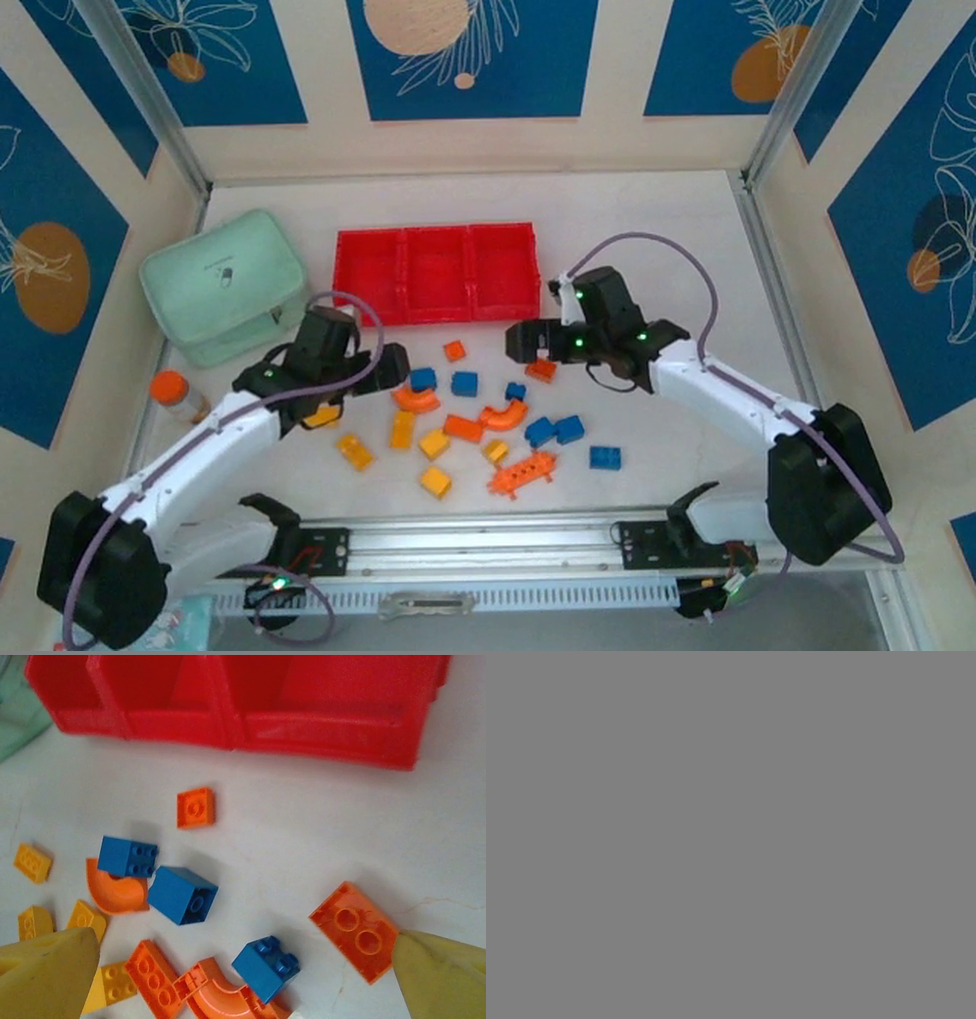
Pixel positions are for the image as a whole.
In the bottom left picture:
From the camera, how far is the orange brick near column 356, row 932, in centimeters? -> Estimated at 16.7 centimeters.
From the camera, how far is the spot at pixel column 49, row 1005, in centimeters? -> Estimated at 7.3 centimeters.
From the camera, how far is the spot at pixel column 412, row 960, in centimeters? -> Estimated at 8.4 centimeters.
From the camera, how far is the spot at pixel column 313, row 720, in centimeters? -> Estimated at 17.5 centimeters.
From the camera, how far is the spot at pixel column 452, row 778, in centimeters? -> Estimated at 17.4 centimeters.
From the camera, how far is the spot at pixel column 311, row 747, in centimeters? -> Estimated at 18.4 centimeters.
